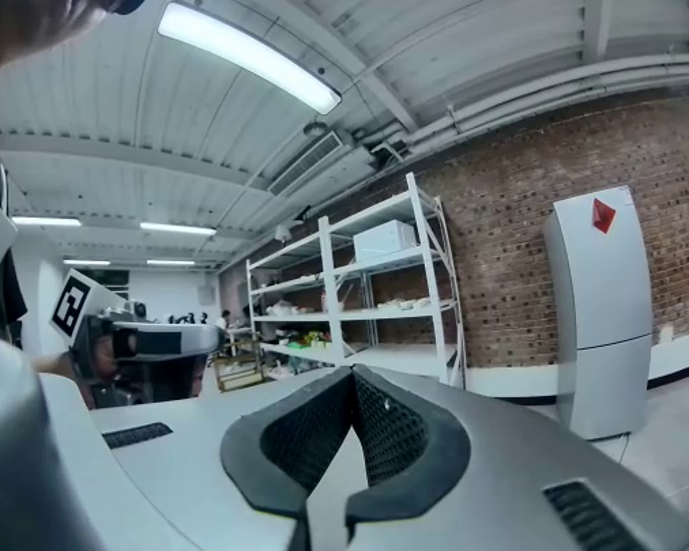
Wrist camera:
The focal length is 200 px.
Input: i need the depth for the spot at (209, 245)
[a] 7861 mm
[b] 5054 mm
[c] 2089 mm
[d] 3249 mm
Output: b
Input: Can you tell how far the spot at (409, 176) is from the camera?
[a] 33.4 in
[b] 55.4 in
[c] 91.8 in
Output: b
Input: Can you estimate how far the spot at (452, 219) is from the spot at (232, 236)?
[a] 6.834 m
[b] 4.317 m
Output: b
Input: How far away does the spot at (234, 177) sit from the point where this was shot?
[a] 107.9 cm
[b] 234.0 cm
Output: b
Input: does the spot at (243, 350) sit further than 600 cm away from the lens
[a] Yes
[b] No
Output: b
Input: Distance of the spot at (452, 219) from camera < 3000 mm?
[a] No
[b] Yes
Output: b
